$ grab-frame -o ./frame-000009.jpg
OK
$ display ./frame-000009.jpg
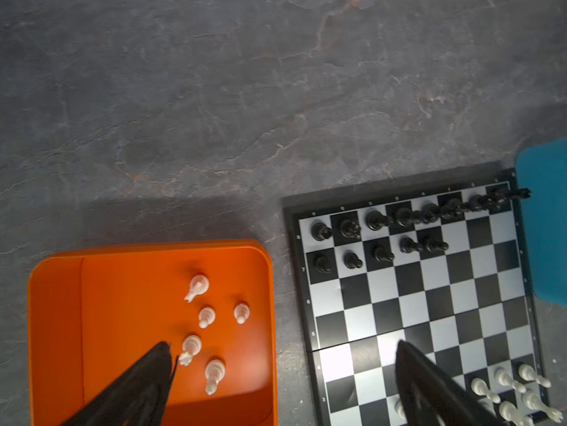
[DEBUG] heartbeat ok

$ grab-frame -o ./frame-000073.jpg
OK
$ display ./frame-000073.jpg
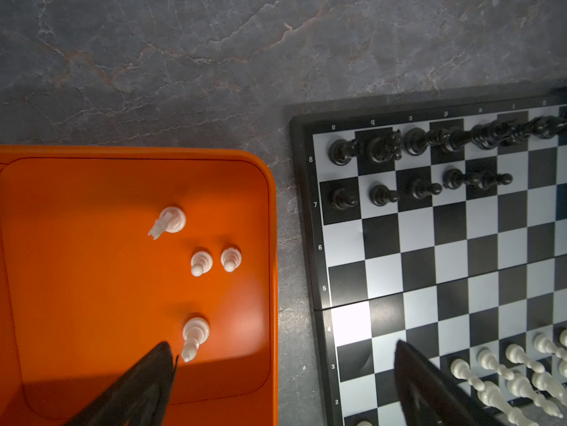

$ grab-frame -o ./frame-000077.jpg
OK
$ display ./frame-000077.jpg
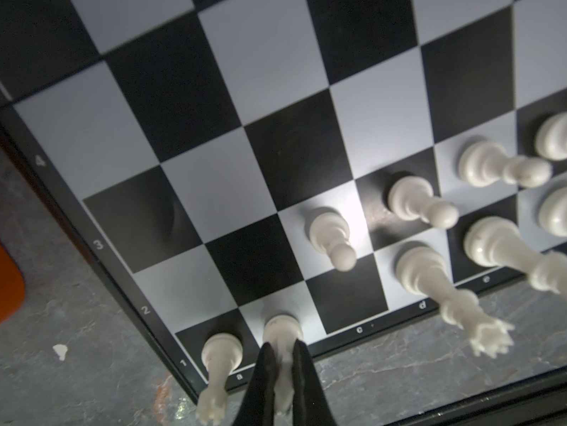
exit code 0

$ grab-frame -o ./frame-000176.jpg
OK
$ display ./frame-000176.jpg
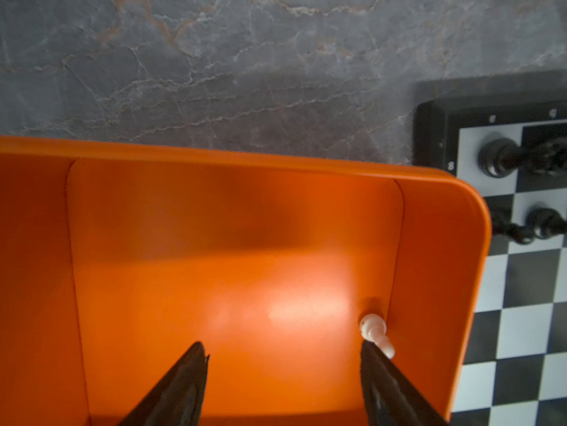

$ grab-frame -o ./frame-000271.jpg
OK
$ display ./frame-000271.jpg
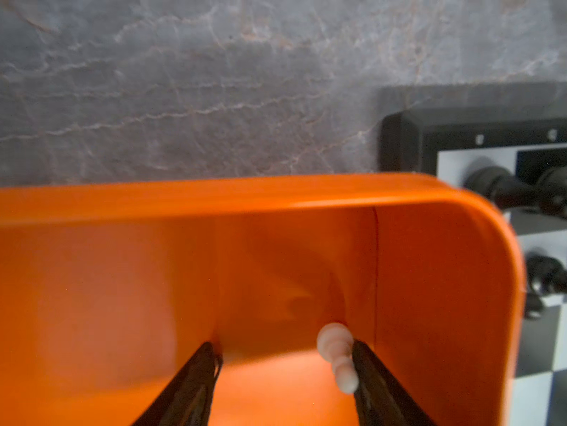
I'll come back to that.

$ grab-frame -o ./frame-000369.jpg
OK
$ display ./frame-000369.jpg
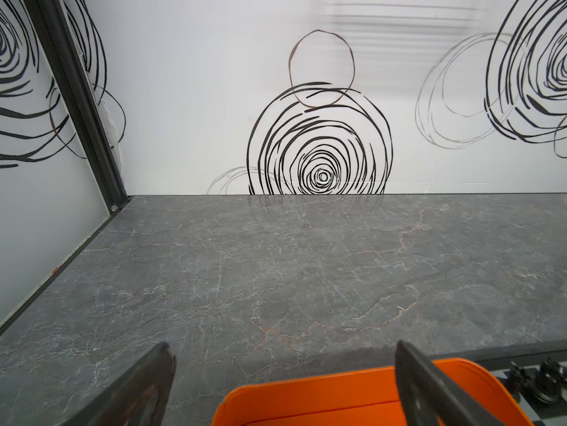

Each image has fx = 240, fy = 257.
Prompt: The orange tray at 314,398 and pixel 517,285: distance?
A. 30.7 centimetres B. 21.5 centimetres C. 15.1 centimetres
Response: A.

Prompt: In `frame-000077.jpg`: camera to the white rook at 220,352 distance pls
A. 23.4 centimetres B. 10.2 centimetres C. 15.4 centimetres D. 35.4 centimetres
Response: B.

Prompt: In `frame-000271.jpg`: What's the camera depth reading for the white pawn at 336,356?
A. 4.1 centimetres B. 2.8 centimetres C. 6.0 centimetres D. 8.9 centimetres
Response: D.

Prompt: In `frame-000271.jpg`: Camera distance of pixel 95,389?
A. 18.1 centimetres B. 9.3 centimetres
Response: B.

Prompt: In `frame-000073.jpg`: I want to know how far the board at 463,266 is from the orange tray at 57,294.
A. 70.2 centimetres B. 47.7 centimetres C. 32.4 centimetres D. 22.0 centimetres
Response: C.

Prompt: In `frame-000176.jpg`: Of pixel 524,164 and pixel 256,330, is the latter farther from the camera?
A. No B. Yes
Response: B.

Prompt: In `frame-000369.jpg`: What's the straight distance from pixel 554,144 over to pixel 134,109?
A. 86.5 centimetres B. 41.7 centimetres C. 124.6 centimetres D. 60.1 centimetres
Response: A.

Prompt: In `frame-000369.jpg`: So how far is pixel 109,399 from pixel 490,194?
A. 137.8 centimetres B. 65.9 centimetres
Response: B.

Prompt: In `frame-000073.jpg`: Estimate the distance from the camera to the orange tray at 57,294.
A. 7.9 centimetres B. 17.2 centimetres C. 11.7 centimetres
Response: B.

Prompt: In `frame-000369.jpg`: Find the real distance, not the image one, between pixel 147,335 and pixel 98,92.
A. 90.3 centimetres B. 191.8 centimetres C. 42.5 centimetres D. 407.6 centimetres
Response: C.

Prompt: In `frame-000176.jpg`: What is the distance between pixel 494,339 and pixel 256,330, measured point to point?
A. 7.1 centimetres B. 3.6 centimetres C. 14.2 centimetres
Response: C.

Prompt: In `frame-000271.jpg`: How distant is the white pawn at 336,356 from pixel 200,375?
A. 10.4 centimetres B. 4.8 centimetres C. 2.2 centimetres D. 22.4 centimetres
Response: B.

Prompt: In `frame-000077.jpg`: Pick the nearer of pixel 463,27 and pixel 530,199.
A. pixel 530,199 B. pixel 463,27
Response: B.

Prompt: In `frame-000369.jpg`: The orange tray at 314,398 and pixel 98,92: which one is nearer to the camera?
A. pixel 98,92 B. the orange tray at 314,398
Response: B.

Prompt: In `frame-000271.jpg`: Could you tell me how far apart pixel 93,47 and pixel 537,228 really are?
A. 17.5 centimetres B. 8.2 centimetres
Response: A.

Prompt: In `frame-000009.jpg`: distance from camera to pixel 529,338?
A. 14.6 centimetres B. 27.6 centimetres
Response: B.

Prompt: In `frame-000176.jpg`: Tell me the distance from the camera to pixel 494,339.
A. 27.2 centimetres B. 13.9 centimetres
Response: B.

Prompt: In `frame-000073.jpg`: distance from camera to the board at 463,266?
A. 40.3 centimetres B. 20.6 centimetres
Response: B.

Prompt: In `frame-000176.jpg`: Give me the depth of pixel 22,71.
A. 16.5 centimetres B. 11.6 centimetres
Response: B.

